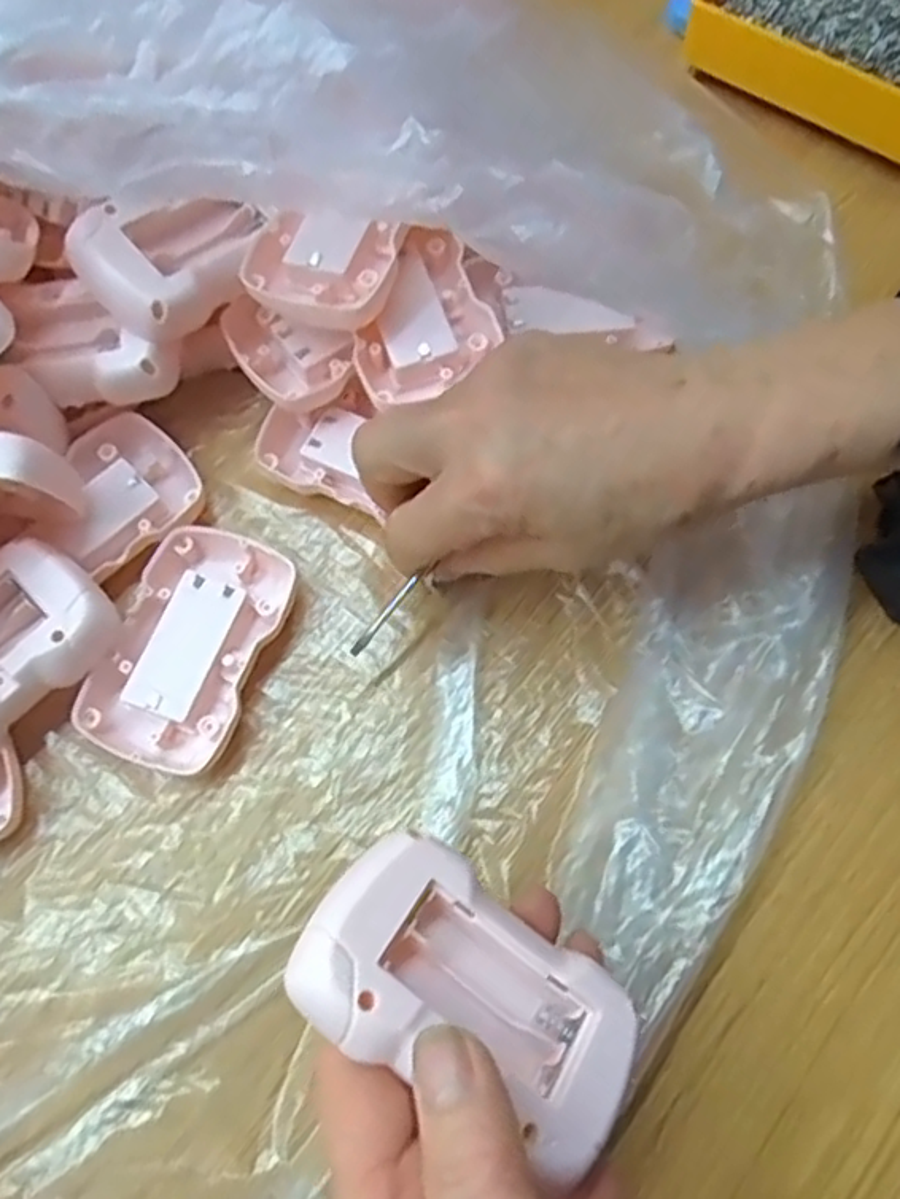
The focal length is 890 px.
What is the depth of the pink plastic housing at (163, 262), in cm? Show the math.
Edge pixels: (66, 234), (258, 234)
Physical span ≈ 7.2 cm
Span in pixels = 258 − 66 = 192 px
Depth = focal length × physical span ÷ span in pixels = 890 × 7.2 ÷ 192 = 33.4 cm
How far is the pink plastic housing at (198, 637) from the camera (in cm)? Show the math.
Edge pixels: (240, 535), (134, 763)
Physical span ≈ 9.2 cm
Span in pixels = √((240 − 134)² + (763 − 535)²) = 251 px
Depth = focal length × physical span ÷ span in pixels = 890 × 9.2 ÷ 251 = 32.6 cm
